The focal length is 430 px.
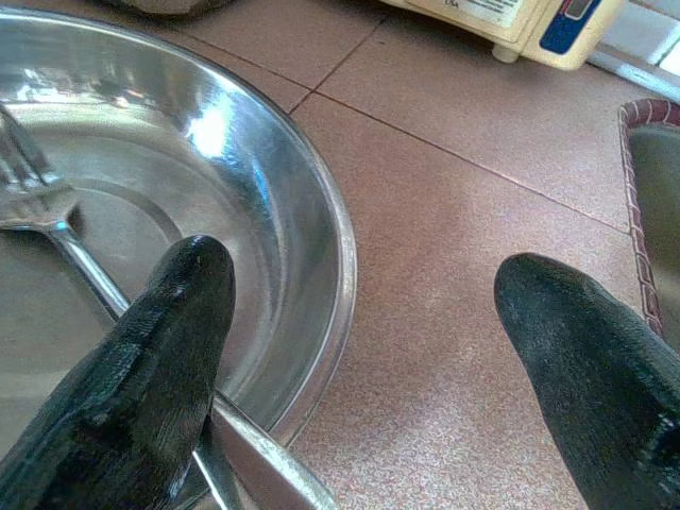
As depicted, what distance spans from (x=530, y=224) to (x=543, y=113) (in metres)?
0.113

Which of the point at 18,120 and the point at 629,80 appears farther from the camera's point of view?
the point at 629,80

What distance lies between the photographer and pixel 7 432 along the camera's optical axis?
109 mm

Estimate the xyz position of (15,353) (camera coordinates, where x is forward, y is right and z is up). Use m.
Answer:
(0.118, -0.092, -0.028)

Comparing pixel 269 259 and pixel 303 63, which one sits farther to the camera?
pixel 303 63

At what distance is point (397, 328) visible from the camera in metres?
0.157

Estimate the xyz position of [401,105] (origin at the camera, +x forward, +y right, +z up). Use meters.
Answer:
(0.248, 0.033, 0.085)

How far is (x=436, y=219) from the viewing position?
0.198m

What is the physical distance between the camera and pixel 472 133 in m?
0.248

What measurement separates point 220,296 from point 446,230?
129 millimetres

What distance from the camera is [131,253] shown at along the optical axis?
14.4cm

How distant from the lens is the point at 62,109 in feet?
0.523

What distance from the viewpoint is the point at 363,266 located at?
171mm

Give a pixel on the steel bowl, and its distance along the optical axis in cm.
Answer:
(319, 211), 14.2 cm

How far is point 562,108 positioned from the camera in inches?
11.56

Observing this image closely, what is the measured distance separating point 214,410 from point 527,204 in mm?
191

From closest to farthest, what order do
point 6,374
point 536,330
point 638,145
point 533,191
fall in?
point 536,330 < point 6,374 < point 533,191 < point 638,145

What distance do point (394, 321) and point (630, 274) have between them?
0.130 m
